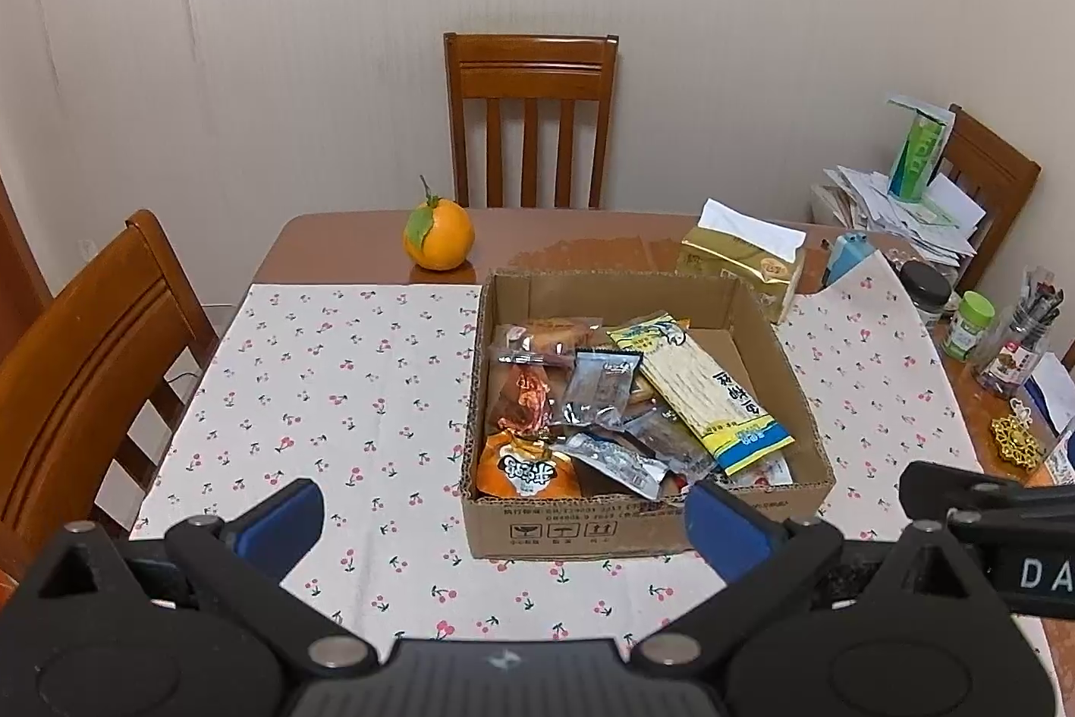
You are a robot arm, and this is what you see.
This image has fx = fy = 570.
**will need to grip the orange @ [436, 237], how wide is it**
8 centimetres, roughly.

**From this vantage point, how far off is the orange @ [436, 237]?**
It's about 61 centimetres away.

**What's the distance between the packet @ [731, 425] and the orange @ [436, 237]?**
About 37 centimetres apart.

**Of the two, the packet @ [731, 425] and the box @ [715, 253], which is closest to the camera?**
That would be the packet.

